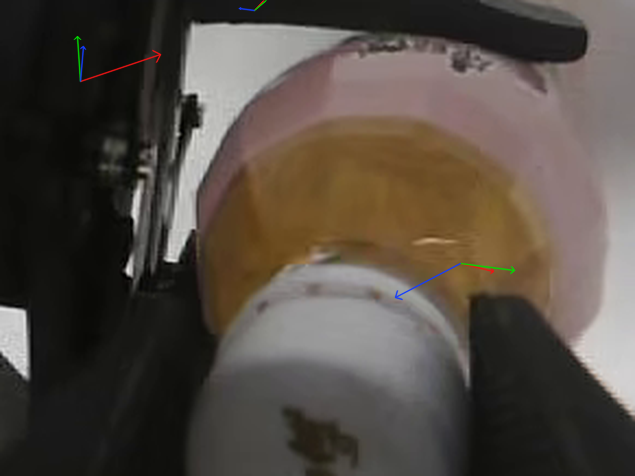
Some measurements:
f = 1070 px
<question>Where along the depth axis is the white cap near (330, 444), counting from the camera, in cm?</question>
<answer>10.2 centimetres</answer>
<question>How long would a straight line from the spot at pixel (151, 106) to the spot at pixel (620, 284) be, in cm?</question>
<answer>17.0 centimetres</answer>
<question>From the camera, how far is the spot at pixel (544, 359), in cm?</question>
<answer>10.1 centimetres</answer>
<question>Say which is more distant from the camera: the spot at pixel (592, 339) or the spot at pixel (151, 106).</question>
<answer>the spot at pixel (592, 339)</answer>
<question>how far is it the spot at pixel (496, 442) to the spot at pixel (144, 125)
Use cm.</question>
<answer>8.9 centimetres</answer>
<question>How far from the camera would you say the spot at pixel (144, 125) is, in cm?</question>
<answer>17.2 centimetres</answer>
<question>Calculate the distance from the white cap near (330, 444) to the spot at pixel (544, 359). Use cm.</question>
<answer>2.2 centimetres</answer>
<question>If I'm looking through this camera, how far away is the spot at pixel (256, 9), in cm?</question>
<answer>16.7 centimetres</answer>
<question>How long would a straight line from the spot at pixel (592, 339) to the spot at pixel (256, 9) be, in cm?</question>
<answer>17.1 centimetres</answer>
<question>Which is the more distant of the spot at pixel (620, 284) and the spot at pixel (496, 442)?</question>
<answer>the spot at pixel (620, 284)</answer>
